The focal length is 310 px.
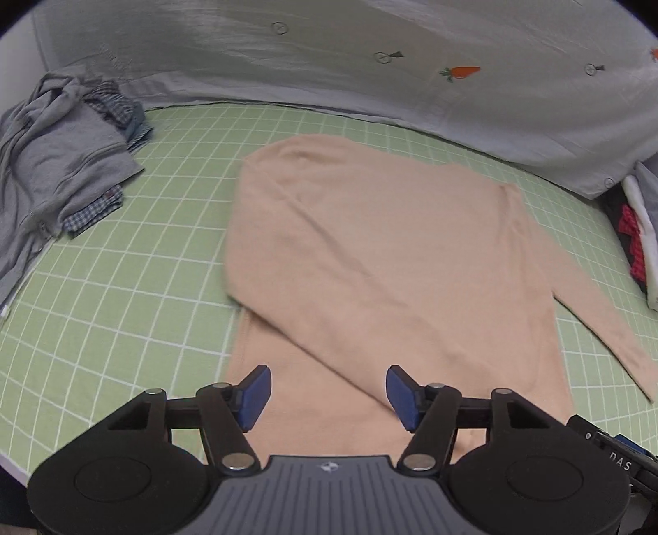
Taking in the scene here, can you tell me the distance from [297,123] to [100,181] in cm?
33.6

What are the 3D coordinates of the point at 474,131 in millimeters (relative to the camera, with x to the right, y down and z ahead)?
(287, -330, 486)

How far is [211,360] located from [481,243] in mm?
340

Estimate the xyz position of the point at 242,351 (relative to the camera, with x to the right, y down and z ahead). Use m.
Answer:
(-0.074, 0.044, 0.256)

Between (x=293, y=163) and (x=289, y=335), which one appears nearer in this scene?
(x=289, y=335)

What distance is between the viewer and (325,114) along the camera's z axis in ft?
1.63

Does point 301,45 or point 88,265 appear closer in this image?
point 88,265

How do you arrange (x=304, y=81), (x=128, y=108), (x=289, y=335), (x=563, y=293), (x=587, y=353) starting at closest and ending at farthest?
(x=289, y=335)
(x=587, y=353)
(x=563, y=293)
(x=128, y=108)
(x=304, y=81)

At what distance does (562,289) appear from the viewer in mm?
343

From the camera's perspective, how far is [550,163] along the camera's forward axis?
470 mm

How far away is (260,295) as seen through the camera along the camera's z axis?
282 mm

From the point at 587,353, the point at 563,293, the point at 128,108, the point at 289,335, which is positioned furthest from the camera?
the point at 128,108

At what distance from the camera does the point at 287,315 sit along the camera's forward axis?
0.906 feet

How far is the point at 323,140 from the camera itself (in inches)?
16.36

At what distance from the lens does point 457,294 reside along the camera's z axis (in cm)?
31.0

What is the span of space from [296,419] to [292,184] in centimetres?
28.4

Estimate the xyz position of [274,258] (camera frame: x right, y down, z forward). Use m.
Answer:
(-0.053, -0.042, 0.304)

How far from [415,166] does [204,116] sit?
0.39 meters

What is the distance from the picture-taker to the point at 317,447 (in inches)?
8.75

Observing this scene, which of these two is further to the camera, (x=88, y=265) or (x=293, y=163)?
(x=293, y=163)

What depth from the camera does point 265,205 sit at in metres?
0.32

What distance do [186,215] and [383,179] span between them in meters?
0.27

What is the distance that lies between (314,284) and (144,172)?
323 mm
